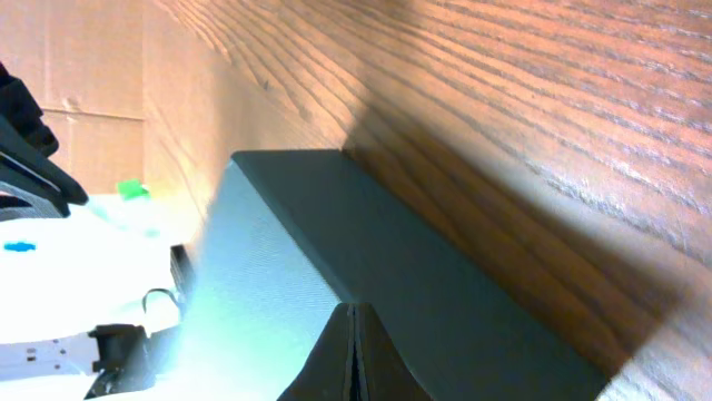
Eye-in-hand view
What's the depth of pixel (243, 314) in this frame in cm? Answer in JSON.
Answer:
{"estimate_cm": 19.7}
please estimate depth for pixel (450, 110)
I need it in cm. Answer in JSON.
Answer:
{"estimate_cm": 19.2}
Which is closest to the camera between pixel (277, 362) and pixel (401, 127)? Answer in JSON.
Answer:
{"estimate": "pixel (277, 362)"}
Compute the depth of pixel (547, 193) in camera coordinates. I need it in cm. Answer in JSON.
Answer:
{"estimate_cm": 15.8}
